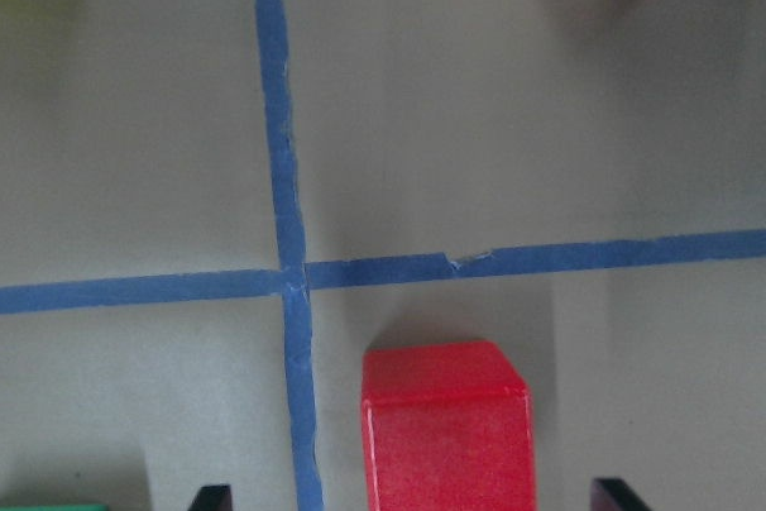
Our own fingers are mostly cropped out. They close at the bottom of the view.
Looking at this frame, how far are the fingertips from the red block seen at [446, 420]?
2.3 cm
